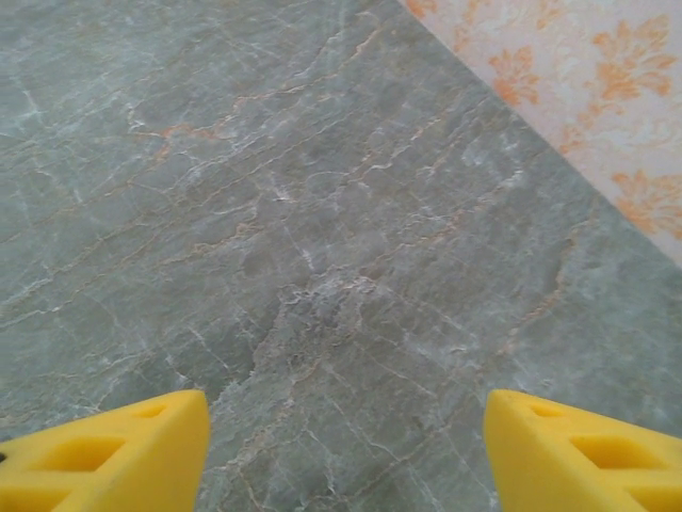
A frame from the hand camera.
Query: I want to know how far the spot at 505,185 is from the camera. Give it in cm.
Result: I'd estimate 24.4 centimeters.
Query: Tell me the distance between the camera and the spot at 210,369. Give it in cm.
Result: 17.8 centimeters or so.
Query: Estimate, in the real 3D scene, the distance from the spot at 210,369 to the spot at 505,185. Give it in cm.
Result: Roughly 18.8 centimeters in a straight line.
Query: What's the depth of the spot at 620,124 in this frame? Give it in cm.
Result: Its depth is about 27.7 centimeters.
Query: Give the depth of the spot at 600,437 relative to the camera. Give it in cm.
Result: 6.9 centimeters or so.
